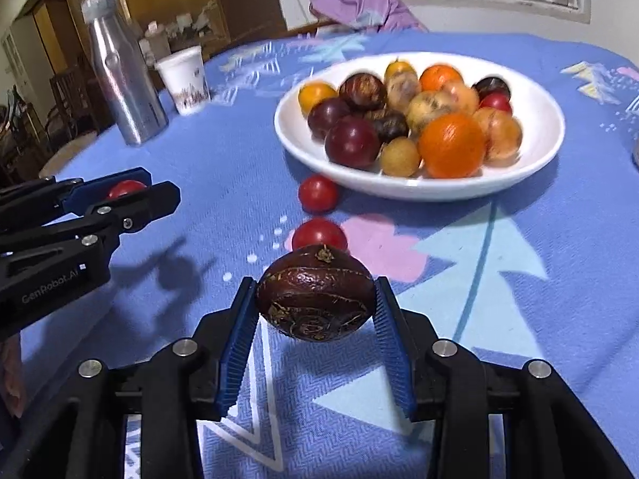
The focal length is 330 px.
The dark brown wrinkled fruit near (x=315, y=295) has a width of 3.9 centimeters.
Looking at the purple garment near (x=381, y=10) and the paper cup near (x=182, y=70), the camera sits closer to the paper cup.
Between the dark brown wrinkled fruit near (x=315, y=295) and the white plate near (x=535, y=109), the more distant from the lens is the white plate.
